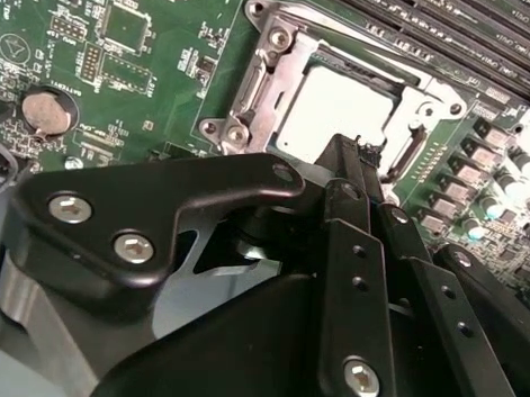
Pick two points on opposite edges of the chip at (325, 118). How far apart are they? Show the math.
Actual size ≈ 4.0 cm
Opposite edges: (293, 102), (373, 142)
Size in pixels = sqrt((373 - 293)^2 + (142 - 102)^2) = 89 px
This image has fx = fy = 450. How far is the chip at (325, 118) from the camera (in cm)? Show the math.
Depth = focal length * actual size / size in pixels = 450 * 4.0 / 89 = 20.2 cm
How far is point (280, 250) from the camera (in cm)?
11.3
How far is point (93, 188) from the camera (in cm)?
7.9
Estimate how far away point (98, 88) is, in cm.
19.1
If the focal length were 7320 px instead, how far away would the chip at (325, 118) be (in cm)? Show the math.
Depth = focal length * actual size / size in pixels = 7320 * 4.0 / 89 = 329.0 cm
